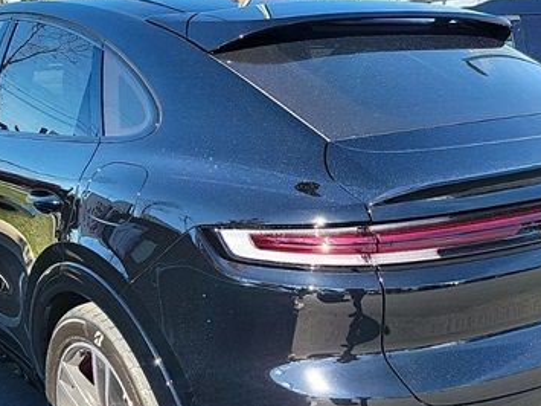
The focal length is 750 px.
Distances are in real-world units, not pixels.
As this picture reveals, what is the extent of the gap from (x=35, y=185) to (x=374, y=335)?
4.62 feet

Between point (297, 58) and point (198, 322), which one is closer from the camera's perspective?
point (198, 322)

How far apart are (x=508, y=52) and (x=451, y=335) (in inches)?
54.4

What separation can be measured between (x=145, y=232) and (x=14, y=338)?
1144 millimetres

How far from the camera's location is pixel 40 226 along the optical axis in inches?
99.0

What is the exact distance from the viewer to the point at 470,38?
2.72 meters

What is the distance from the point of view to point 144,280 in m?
2.02

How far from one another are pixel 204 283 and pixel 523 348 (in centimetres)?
80

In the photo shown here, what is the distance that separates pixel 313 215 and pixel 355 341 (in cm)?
30

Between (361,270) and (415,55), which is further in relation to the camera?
(415,55)

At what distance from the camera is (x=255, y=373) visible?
174 cm

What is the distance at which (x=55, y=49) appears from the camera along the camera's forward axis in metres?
2.83

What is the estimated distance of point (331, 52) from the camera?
7.65 ft

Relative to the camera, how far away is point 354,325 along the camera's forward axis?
1676 millimetres

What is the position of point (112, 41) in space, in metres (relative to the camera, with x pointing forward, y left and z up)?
(2.50, 0.52, 0.53)

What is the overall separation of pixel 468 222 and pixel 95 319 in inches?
45.2

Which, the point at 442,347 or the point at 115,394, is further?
the point at 115,394

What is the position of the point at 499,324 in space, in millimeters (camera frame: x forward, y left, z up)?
(1818, -561, -298)

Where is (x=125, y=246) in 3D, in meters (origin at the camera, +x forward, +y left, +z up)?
(2.10, 0.41, -0.12)

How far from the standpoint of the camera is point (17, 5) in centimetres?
327

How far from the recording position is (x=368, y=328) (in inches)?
66.1
